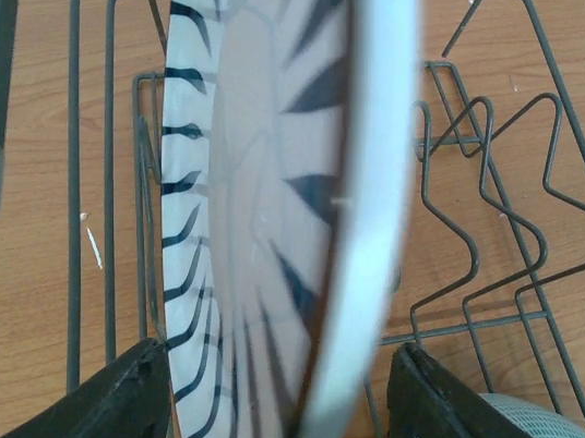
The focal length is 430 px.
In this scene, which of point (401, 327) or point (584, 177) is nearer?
point (401, 327)

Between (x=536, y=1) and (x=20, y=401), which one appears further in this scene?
(x=536, y=1)

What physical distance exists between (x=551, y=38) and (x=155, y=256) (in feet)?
1.052

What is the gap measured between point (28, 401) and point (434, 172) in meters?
0.245

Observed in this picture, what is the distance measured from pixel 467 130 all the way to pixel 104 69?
0.757 ft

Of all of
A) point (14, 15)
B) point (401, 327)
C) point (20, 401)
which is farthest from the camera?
point (14, 15)

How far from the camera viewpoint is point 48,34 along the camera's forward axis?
253 millimetres

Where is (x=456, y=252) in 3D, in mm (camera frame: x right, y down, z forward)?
(93, 19, 246)

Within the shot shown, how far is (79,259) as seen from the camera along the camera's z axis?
8.27 inches

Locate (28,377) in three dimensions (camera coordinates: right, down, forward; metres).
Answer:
(-0.121, 0.073, 0.190)

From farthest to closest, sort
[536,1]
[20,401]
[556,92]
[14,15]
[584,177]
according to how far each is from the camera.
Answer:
[536,1], [556,92], [584,177], [14,15], [20,401]

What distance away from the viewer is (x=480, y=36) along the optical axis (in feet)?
1.013

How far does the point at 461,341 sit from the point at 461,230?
63mm

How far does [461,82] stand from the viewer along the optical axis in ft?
0.948

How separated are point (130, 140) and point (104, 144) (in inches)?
0.57

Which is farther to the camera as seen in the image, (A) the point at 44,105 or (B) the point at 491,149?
(B) the point at 491,149

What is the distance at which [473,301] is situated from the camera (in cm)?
23.8

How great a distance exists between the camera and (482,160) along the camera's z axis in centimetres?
26.8

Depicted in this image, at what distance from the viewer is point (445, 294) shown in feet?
0.775

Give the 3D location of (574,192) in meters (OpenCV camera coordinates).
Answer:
(0.178, -0.017, 0.274)

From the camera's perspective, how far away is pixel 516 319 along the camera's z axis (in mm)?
237

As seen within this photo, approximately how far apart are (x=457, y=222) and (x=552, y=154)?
0.086 metres

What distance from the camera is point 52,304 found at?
0.202 m
